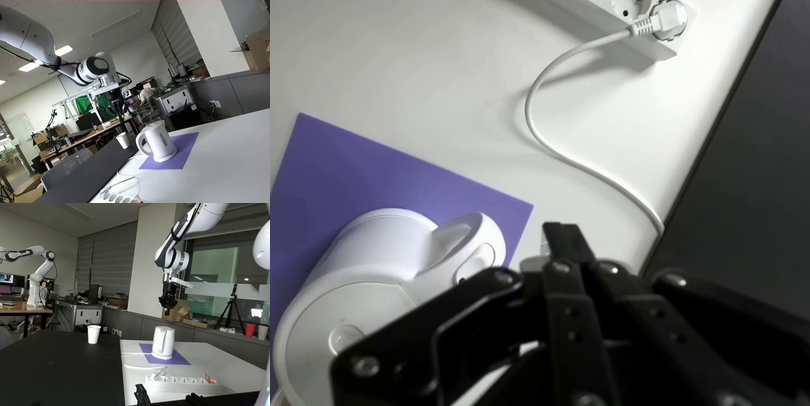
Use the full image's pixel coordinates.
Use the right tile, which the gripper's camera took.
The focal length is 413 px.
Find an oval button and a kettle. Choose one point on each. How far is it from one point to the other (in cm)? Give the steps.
Oval button: pixel (477, 259), depth: about 28.3 cm
Kettle: pixel (350, 315), depth: about 26.3 cm
Difference in the image plane: about 8.7 cm
Depth difference = 28.3 - 26.3 = 2.0 cm
Total distance = sqrt(difference in the image plane^2 + depth difference^2) = sqrt(8.7^2 + 2.0^2) = 8.9 cm
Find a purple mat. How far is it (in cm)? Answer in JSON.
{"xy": [317, 163], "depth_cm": 41.6}
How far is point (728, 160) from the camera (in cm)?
46.6
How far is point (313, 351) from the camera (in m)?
0.262
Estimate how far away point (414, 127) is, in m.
0.423
